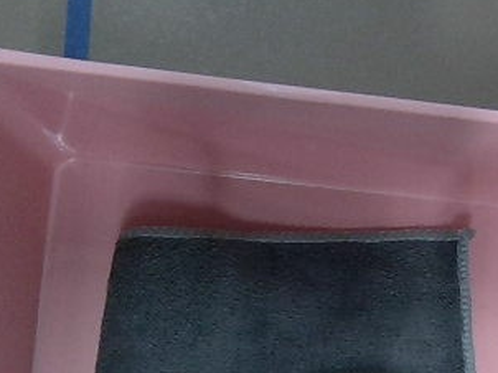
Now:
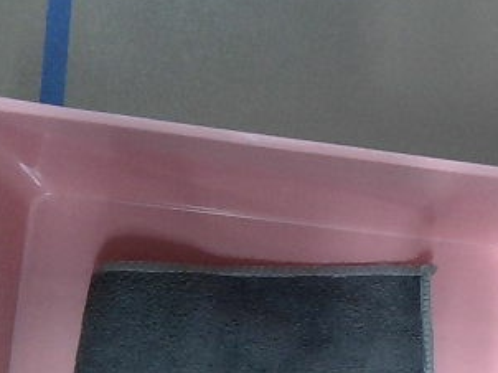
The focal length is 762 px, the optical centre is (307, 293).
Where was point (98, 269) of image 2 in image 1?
[122, 236]
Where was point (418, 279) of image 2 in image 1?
[454, 244]
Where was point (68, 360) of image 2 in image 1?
[94, 329]
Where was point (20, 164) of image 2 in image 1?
[39, 125]
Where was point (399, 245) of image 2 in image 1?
[436, 208]
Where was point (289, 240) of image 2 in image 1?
[319, 204]
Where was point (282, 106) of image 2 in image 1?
[312, 65]
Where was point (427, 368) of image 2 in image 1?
[465, 338]
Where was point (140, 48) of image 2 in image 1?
[165, 7]
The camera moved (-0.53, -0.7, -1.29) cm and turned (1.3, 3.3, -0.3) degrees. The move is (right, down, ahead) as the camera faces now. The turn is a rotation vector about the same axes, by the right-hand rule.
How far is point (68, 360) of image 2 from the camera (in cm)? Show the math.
Match in image 1: (94, 329)
Lens distortion: small
With the camera's turn undone = (94, 329) rotated by (-1.3, -3.3, 0.3) degrees = (45, 346)
Parallax in x = 45 − 68 = -23 px
Pixels from centre = 45 − 307 = -262 px
Depth = (focal length × move right − pixels from centre × move ahead) / parallax = (762 × (-0.53) − (-262) × (-1.29)) / (-23) = (-403.86 − 337.98) / (-23) = -741.84 / (-23) = 32.3 cm
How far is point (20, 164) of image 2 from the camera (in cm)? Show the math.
Match in image 1: (39, 125)
Lens distortion: small
With the camera's turn undone = (39, 125) rotated by (-1.3, -3.3, 0.3) degrees = (-9, 138)
Parallax in x = -9 − 20 = -29 px
Pixels from centre = -9 − 307 = -316 px
Depth = (focal length × move right − pixels from centre × move ahead) / parallax = (762 × (-0.53) − (-316) × (-1.29)) / (-29) = (-403.86 − 407.64) / (-29) = -811.5 / (-29) = 28.0 cm
